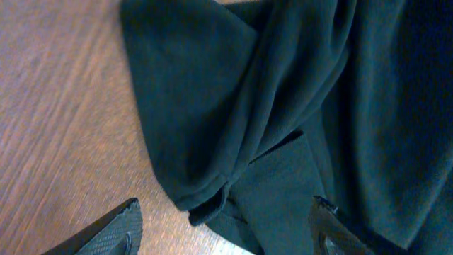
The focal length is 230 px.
My hand camera: how far up or down to the black garment seen at (318, 73) from my aim? Report lengths in millimetres. Format: JSON Positive means down.
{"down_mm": -40}

The black garment seen at (318, 73) is on the left or the right of the end effector? Format: JSON
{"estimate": "right"}

Approach-axis distance from fingertips to the black garment seen at (318, 73), please. Report lengths in millimetres. Format: JSON
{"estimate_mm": 74}

